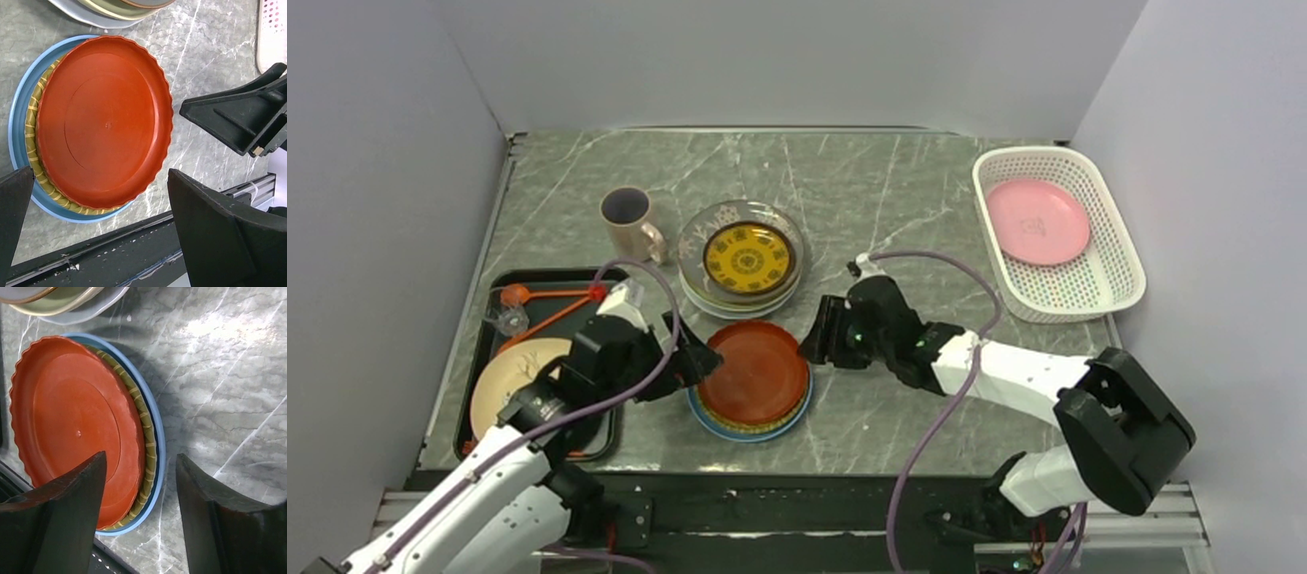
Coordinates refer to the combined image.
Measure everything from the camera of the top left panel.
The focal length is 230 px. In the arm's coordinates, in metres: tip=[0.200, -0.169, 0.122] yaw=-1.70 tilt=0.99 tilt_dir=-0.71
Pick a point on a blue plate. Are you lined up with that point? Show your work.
Blue plate: pixel (17, 137)
Where the gripper would land if lowered vertically: (48, 158)
Error right in the picture ~ -0.024 m
Error up in the picture ~ 0.018 m
Picture right, in the arm's axes = (cos(yaw), sin(yaw)) = (cos(-1.70), sin(-1.70)) = (-0.129, -0.992)
Picture up, in the arm's axes = (-sin(yaw), cos(yaw)) = (0.992, -0.129)
Move = error right * picture right + error up * picture up = -0.024 * (-0.129, -0.992) + 0.018 * (0.992, -0.129) = (0.021, 0.021) m
Goal = tip + move = (0.200, -0.169) + (0.021, 0.021) = (0.221, -0.148) m
Distance to move = sqrt(0.021**2 + 0.021**2) = 0.030 m
Lined up (within 0.02 m)? 0.030 >= 0.02, so no
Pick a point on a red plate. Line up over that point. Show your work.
Red plate: pixel (104, 122)
Where the gripper would land if lowered vertically: (48, 158)
Error right in the picture ~ 0.066 m
Error up in the picture ~ 0.031 m
Picture right, in the arm's axes = (cos(yaw), sin(yaw)) = (cos(-1.70), sin(-1.70)) = (-0.129, -0.992)
Picture up, in the arm's axes = (-sin(yaw), cos(yaw)) = (0.992, -0.129)
Move = error right * picture right + error up * picture up = 0.066 * (-0.129, -0.992) + 0.031 * (0.992, -0.129) = (0.022, -0.069) m
Goal = tip + move = (0.200, -0.169) + (0.022, -0.069) = (0.222, -0.238) m
Distance to move = sqrt(0.022**2 + (-0.069)**2) = 0.072 m
Lined up before the move (within 0.02 m)? 0.072 >= 0.02, so no
